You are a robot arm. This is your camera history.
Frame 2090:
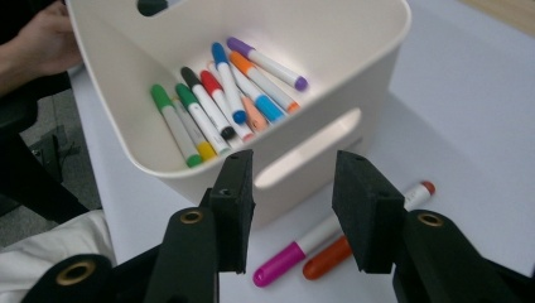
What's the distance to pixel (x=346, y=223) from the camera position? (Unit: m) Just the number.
0.089
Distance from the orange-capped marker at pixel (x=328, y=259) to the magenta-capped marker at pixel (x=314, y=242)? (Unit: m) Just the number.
0.017
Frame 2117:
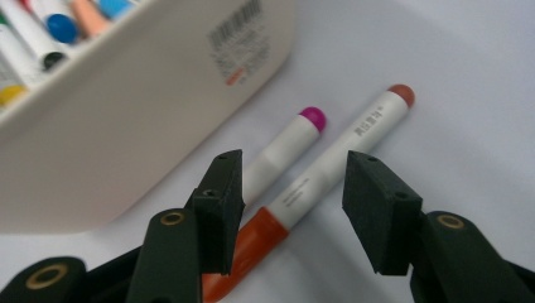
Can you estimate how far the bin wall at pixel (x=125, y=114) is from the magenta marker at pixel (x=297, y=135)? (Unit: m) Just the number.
0.074
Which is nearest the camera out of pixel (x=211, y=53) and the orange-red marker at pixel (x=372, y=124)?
pixel (x=211, y=53)
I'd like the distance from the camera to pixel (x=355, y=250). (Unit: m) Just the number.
0.123
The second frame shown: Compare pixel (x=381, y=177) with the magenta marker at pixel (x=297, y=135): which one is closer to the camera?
pixel (x=381, y=177)
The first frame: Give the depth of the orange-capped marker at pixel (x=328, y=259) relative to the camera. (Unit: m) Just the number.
0.223
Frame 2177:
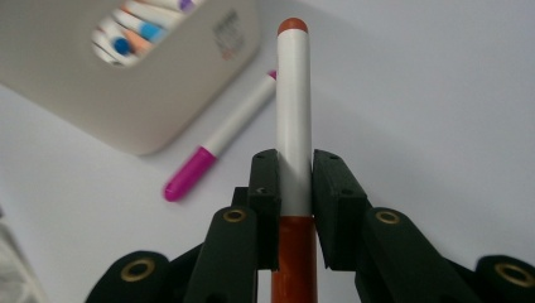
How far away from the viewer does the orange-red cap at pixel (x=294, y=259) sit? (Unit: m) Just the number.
0.087
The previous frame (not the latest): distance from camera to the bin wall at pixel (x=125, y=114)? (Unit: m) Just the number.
0.091
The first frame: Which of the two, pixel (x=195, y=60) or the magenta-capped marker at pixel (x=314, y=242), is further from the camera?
pixel (x=195, y=60)
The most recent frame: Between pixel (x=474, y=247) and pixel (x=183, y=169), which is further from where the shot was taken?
pixel (x=183, y=169)
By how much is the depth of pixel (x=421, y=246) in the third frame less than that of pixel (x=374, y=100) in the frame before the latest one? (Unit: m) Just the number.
0.088
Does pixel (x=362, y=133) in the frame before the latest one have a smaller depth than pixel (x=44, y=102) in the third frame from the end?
yep
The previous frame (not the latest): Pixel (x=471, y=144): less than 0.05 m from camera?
nope
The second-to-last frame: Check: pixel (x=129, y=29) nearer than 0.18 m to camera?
yep
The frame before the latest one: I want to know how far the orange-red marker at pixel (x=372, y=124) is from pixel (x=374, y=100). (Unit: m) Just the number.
0.025
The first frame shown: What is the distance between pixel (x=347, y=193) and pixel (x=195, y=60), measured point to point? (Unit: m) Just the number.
0.331
